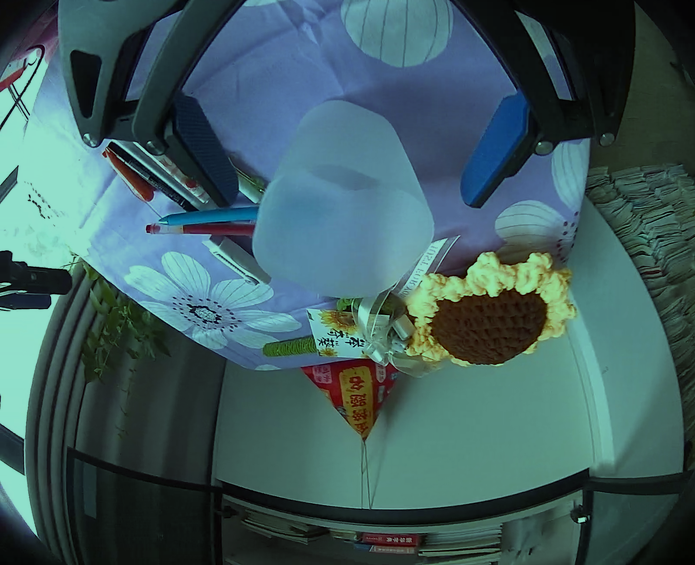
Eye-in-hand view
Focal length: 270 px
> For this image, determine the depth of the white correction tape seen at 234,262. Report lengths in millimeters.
about 229 millimeters
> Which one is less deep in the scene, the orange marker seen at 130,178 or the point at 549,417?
the orange marker seen at 130,178
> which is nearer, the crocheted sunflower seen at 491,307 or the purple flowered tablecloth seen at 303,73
the purple flowered tablecloth
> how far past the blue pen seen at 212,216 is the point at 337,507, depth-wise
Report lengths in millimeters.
about 281 millimeters
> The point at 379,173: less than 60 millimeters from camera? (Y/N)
N
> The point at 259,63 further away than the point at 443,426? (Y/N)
N
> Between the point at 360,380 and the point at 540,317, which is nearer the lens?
the point at 540,317
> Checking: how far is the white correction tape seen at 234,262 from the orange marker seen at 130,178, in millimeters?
about 127 millimeters
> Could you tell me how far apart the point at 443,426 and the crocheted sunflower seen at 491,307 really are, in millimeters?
about 399 millimeters
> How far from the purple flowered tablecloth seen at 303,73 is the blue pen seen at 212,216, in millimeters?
about 127 millimeters
